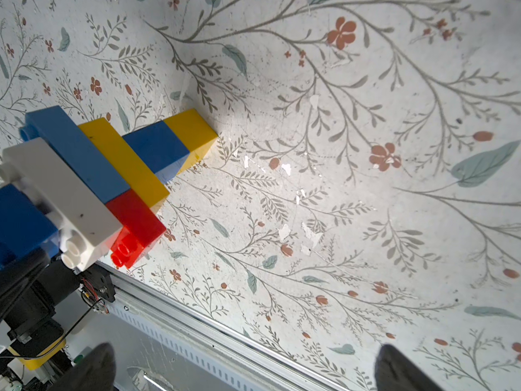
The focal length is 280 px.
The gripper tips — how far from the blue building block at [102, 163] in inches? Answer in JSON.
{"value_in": 5}
